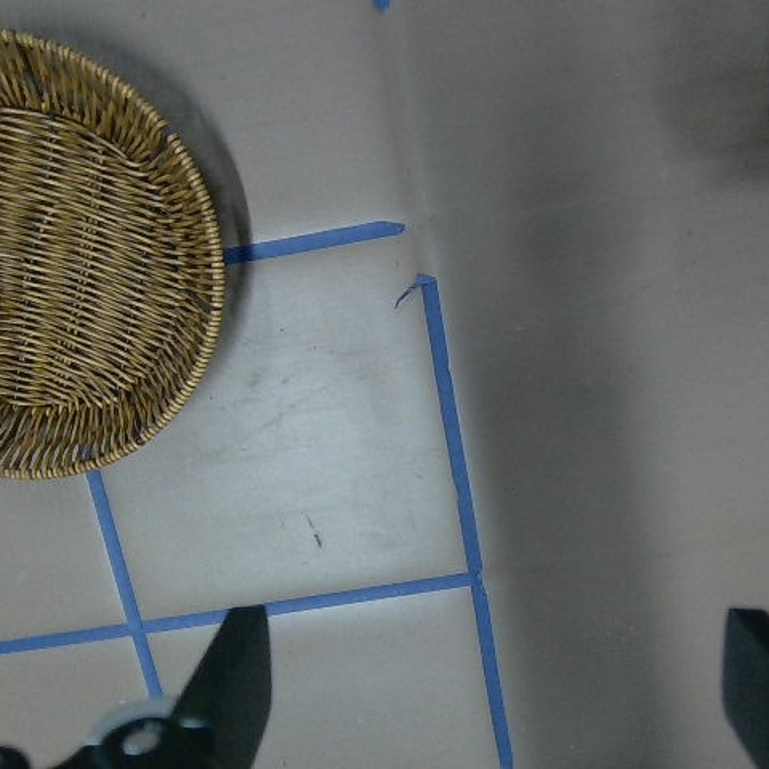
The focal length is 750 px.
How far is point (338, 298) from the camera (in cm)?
45.4
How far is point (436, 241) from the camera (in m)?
0.445
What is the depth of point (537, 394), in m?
0.468
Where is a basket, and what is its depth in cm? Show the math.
Pixel: (50, 183)
Endpoints: (63, 47), (63, 475)
Span in pixels = 475 - 47 = 428 px
Physical span ~ 23.7 cm
Distance from the camera = focal length * physical span / span in pixels = 750 * 23.7 / 428 = 41.5 cm
